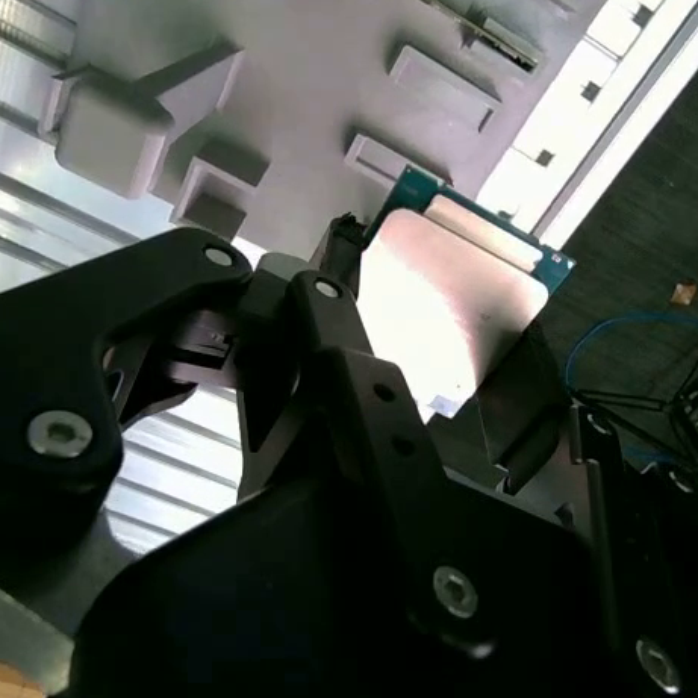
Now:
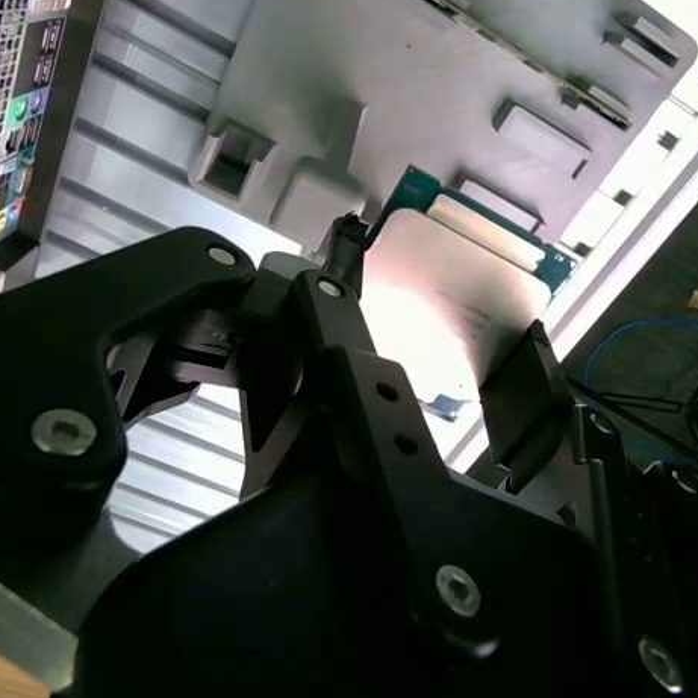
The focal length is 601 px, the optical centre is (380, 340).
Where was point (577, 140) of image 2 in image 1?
[480, 86]
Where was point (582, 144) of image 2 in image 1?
[486, 91]
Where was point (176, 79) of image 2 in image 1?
[27, 18]
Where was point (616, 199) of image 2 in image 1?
[538, 160]
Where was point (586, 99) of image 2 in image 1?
[484, 36]
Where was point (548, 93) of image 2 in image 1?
[447, 32]
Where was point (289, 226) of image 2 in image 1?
[76, 160]
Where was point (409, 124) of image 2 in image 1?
[292, 71]
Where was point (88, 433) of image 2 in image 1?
on the gripper
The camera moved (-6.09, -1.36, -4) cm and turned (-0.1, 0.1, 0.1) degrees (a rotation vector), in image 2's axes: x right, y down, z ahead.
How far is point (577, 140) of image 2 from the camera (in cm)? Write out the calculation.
Same point in image 1: (480, 86)
Lens distortion: small
Corrected for the turn = (480, 86) rotated by (0.1, -0.1, -0.1) degrees = (479, 85)
Shift in x = 479 - 577 = -98 px
Pixels from centre = 479 - 380 = 99 px
Depth = (focal length * move right - pixels from centre * move ahead) / shift = (601 * (-6.09) - 99 * (-4)) / (-98) = (-3660.09 - (-396)) / (-98) = -3264.09 / (-98) = 33.3 cm
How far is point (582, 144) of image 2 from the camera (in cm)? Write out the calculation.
Same point in image 1: (486, 91)
Lens distortion: small
Corrected for the turn = (486, 91) rotated by (0.1, -0.1, -0.1) degrees = (485, 90)
Shift in x = 485 - 582 = -97 px
Pixels from centre = 485 - 380 = 105 px
Depth = (focal length * move right - pixels from centre * move ahead) / shift = (601 * (-6.09) - 105 * (-4)) / (-97) = (-3660.09 - (-420)) / (-97) = -3240.09 / (-97) = 33.4 cm
